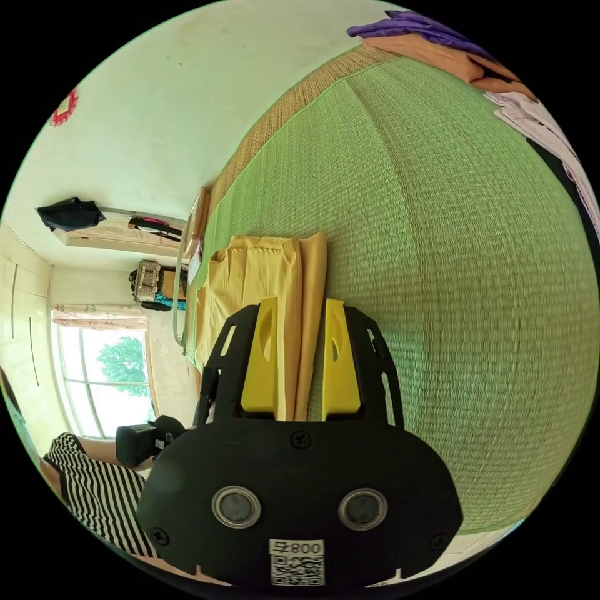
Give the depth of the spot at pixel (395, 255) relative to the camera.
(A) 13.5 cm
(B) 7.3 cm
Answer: (A) 13.5 cm
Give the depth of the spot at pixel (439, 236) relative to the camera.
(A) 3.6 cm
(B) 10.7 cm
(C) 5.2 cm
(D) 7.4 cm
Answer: (B) 10.7 cm
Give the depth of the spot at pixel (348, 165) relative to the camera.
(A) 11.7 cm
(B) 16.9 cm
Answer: (B) 16.9 cm
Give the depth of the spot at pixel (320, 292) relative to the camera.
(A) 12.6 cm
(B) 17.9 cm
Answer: (B) 17.9 cm
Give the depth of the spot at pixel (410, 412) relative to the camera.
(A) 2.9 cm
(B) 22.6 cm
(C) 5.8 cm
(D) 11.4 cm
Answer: (D) 11.4 cm
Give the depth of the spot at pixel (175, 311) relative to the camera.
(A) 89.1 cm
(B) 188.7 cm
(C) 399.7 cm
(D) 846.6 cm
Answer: (A) 89.1 cm
